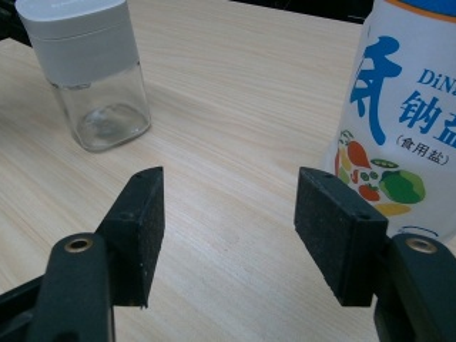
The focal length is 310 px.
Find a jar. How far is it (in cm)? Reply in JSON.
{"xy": [97, 93], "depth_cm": 26.2}
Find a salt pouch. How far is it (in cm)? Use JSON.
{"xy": [431, 120], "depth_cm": 12.3}
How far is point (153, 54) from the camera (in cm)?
42.6
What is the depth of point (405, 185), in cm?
13.9
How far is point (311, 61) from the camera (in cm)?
38.9
